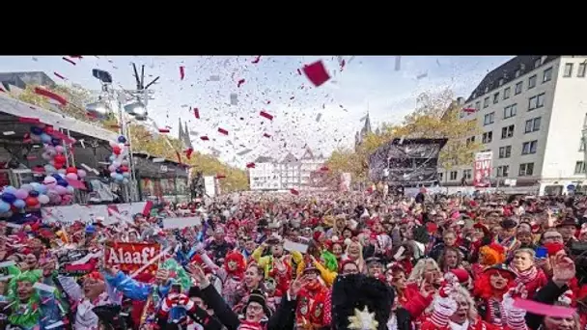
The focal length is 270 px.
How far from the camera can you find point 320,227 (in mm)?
5328

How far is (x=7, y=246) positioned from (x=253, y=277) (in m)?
3.23

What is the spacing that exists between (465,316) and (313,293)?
42.0 inches

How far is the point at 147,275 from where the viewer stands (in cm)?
268

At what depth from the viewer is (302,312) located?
215cm

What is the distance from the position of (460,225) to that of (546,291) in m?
2.79

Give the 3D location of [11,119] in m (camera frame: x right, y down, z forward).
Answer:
(-5.11, -0.83, 4.86)

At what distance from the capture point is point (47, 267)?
2.83 m

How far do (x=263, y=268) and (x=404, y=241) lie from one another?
2.08 m

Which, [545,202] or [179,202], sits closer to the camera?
[545,202]

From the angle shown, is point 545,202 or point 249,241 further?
point 545,202

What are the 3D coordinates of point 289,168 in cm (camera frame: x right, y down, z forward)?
(-98, 76, 6053)

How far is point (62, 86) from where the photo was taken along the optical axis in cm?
1798

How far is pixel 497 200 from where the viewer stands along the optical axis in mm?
9305

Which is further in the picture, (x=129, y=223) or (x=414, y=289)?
(x=129, y=223)

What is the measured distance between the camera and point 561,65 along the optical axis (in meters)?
16.3

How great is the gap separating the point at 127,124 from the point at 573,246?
8.19m

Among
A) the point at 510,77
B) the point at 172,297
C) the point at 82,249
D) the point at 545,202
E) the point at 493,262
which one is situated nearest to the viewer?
the point at 172,297

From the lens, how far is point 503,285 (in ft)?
6.60

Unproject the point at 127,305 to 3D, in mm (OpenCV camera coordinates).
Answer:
(-1528, 1296, 2475)

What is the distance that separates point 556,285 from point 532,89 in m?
23.7

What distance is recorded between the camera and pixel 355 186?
80.1 feet

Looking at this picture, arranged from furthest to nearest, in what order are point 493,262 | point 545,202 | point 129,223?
point 545,202, point 129,223, point 493,262
